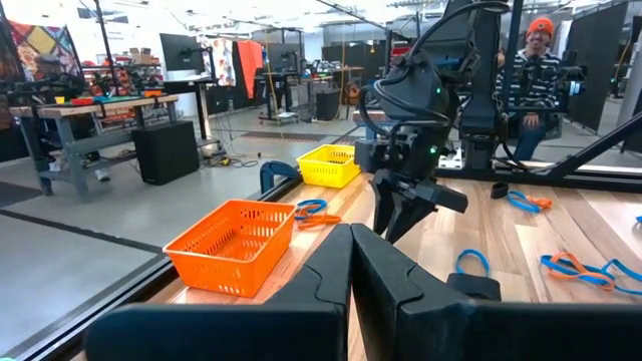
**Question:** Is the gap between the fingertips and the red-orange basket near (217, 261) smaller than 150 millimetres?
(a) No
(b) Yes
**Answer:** a

